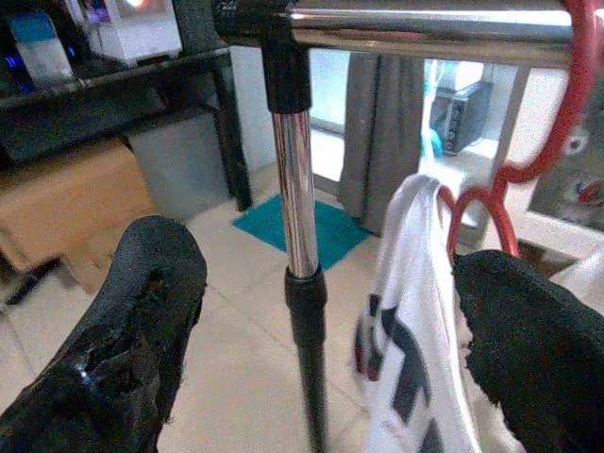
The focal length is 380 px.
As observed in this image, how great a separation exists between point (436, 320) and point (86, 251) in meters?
1.234

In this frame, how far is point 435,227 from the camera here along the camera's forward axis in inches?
9.68

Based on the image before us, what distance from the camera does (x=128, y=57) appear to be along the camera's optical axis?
1069mm

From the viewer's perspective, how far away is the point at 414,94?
101.7cm

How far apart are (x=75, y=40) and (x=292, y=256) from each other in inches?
51.14

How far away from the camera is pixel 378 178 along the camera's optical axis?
3.931ft

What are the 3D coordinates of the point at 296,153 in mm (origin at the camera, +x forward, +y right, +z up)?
(231, -4, 42)

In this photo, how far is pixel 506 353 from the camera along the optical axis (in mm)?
81

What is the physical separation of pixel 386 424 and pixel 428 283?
160mm

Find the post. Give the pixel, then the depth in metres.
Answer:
(300, 188), 0.243 metres

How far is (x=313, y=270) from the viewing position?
28.5 centimetres

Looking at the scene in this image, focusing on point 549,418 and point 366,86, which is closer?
point 549,418

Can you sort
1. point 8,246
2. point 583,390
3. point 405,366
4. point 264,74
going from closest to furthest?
1. point 583,390
2. point 264,74
3. point 405,366
4. point 8,246

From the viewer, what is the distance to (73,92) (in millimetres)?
1016

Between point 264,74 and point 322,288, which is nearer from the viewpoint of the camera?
point 264,74

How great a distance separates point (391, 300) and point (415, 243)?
0.065 m

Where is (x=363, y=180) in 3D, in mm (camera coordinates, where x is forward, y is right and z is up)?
(1241, 197, 138)

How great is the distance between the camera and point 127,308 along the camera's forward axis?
7.0 cm

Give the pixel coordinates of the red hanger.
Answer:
(469, 196)
